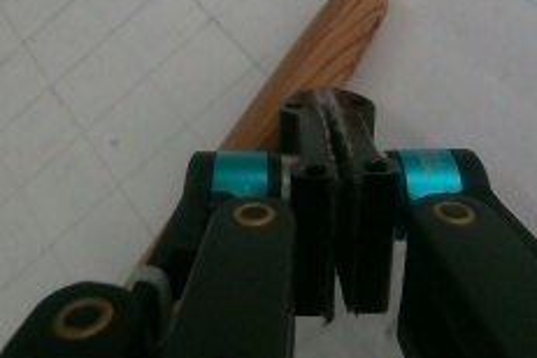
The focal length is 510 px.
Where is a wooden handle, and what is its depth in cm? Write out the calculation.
Pixel: (319, 63)
Opposite edges: (289, 54), (330, 85)
Size in pixels = √((330 − 289)² + (85 − 54)²) = 51 px
Physical size ≈ 1.1 cm
Depth = focal length × physical size ÷ size in pixels = 510 × 1.1 ÷ 51 = 11.0 cm
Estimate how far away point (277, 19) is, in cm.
13.5
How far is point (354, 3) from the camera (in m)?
0.106
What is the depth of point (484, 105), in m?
0.115
